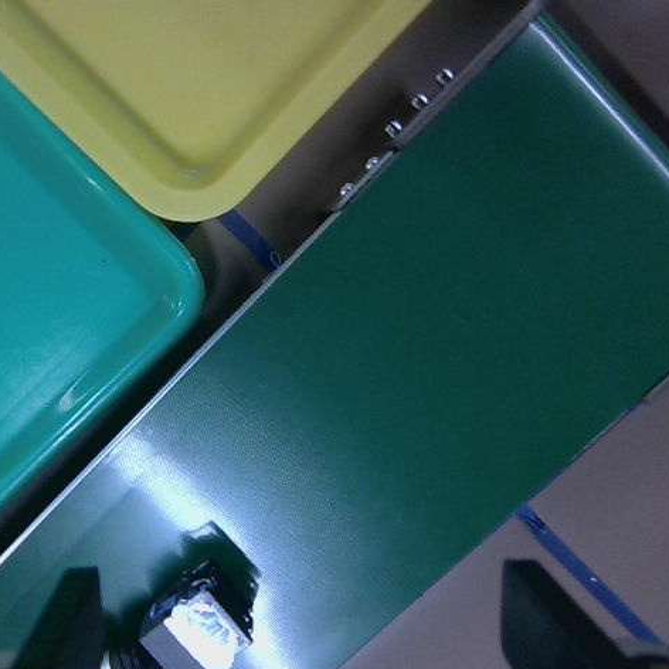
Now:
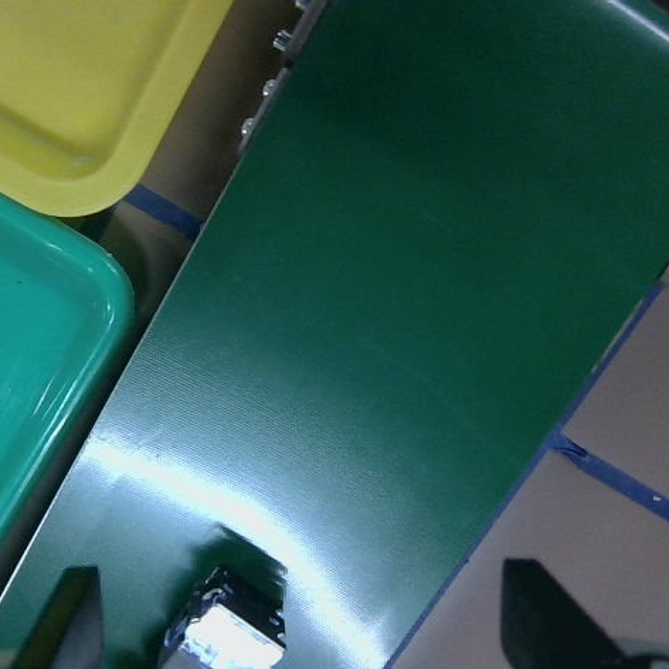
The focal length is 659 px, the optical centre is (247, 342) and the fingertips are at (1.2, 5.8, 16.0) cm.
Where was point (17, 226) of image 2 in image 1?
[117, 211]
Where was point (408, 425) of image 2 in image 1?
[396, 480]
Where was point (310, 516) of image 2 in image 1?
[288, 541]
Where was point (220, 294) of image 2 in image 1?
[272, 336]
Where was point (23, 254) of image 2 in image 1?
[112, 237]
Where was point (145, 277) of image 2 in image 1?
[213, 282]
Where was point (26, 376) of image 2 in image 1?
[87, 342]
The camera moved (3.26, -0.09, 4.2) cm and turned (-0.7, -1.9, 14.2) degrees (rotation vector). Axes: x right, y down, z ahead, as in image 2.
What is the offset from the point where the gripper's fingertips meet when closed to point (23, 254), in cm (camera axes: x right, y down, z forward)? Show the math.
In image 1: (112, 237)
Lens distortion: small
Without the rotation = (112, 237) rotated by (0.7, 1.9, -14.2) degrees = (112, 263)
Shift in x = 112 - 23 = 89 px
Pixels from centre = 112 - 247 = -135 px
Depth = (focal length × move right - pixels from centre × move ahead) / shift = (659 × 3.26 - (-135) × 4.2) / 89 = (2148.34 - (-567)) / 89 = 2715.34 / 89 = 30.5 cm
Right of the camera = (x - centre x) × depth / focal length = (23 - 247) × 30.5 / 659 = -10.4 cm
Down from the camera = (y - centre y) × depth / focal length = (254 - 342) × 30.5 / 659 = -4.1 cm
From the fingertips = (right, down, depth) - fingertips = (-10.4, -4.1, 30.5) - (1.2, 5.8, 16.0) = (-11.6, -9.9, 14.5) cm
Between the fingers? no
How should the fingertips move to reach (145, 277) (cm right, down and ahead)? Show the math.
In image 1: (213, 282)
Lens distortion: small
Without the rotation = (213, 282) rotated by (0.7, 1.9, -14.2) degrees = (220, 282)
Shift in x = 220 - 145 = 75 px
Pixels from centre = 220 - 247 = -27 px
Depth = (focal length × move right - pixels from centre × move ahead) / shift = (659 × 3.26 - (-27) × 4.2) / 75 = (2148.34 - (-113.4)) / 75 = 2261.74 / 75 = 30.2 cm
Right of the camera = (x - centre x) × depth / focal length = (145 - 247) × 30.2 / 659 = -4.7 cm
Down from the camera = (y - centre y) × depth / focal length = (277 - 342) × 30.2 / 659 = -3.0 cm
From the fingertips = (right, down, depth) - fingertips = (-4.7, -3.0, 30.2) - (1.2, 5.8, 16.0) = (-5.9, -8.8, 14.2) cm
Between the fingers? no
